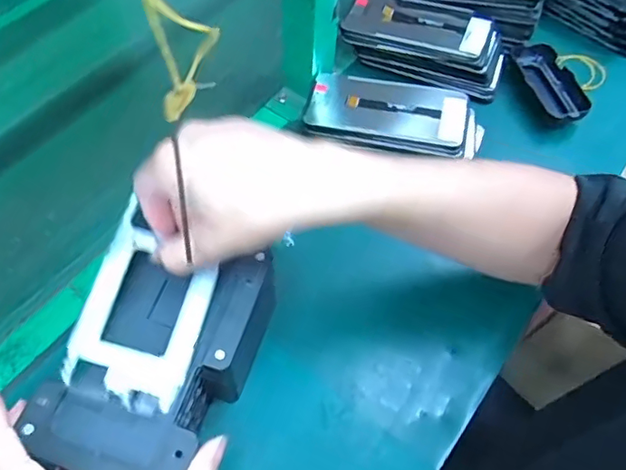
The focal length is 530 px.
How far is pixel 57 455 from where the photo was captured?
31.4 centimetres

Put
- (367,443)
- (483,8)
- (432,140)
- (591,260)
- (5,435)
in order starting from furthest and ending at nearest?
1. (483,8)
2. (432,140)
3. (367,443)
4. (591,260)
5. (5,435)

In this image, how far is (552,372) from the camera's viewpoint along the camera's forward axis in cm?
63.2

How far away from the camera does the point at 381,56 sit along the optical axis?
1.966 feet

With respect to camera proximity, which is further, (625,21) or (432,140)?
(625,21)

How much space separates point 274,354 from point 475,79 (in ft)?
1.220

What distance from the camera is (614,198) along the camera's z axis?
1.225 feet

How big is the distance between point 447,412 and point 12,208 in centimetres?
44.6

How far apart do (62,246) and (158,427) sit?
248mm

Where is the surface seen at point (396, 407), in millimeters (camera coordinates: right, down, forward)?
(68, 141, 435)

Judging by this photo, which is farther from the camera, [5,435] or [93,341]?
[93,341]

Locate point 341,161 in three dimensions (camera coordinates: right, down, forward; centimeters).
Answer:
(1.8, -4.5, 32.5)

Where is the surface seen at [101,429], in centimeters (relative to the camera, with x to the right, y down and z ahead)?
(-13.3, 12.2, 32.4)

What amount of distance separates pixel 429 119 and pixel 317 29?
0.142m

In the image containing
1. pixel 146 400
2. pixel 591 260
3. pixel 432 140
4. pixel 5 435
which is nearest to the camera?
pixel 5 435

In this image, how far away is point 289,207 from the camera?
305 millimetres

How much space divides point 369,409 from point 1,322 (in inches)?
12.88

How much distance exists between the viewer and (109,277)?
13.76 inches

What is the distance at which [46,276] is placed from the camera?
47.8cm

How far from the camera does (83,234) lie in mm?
500

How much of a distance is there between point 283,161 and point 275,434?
0.721 feet

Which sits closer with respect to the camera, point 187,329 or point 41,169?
point 187,329

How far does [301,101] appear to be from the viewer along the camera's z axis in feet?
1.922
